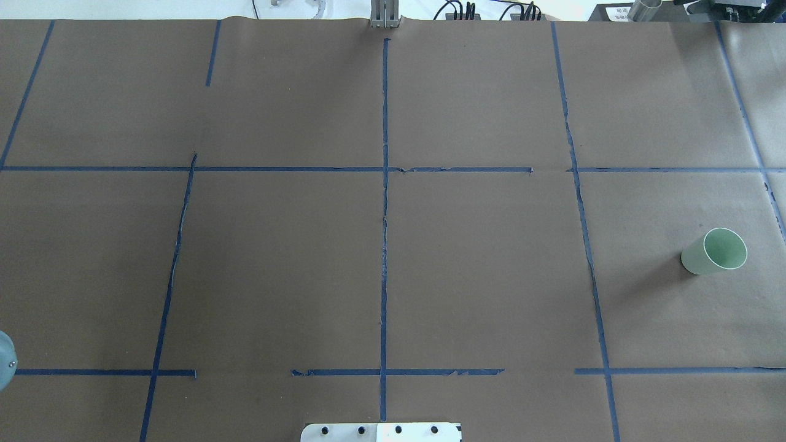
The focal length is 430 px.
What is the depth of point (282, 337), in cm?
77.3
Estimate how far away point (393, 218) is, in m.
0.859
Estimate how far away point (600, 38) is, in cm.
102.2
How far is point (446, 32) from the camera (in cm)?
102.5
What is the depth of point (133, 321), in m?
0.785
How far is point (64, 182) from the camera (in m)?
0.885
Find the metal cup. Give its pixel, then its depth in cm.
(642, 10), 107.6 cm
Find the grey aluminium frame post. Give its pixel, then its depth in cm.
(384, 13), 99.4 cm
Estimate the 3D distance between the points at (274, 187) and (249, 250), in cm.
14.0
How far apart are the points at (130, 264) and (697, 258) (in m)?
1.052
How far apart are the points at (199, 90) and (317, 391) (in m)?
0.698
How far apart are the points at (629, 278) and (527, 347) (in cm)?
24.4
